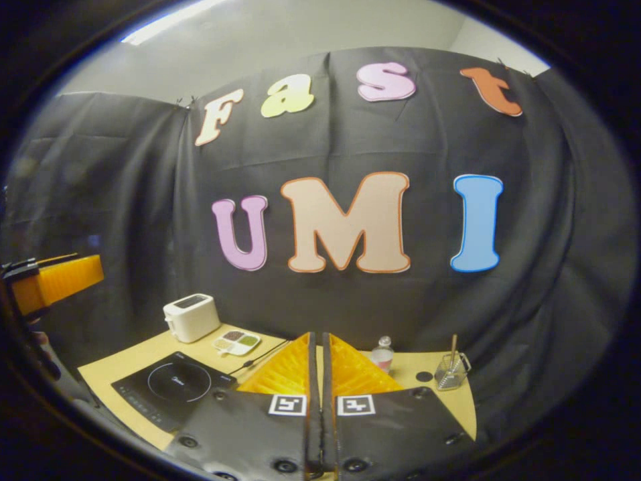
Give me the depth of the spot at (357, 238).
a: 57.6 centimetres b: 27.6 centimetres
a
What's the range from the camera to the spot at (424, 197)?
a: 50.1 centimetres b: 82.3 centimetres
a
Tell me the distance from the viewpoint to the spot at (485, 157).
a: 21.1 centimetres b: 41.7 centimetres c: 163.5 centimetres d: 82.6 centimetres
b
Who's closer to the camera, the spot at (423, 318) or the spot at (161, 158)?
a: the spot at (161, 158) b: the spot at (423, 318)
b
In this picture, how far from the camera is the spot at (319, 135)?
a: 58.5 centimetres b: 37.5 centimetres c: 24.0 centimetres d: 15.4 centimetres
a
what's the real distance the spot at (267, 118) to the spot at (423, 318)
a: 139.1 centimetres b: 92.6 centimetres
b
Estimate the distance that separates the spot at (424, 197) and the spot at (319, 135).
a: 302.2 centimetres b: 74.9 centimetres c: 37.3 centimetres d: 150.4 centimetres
c
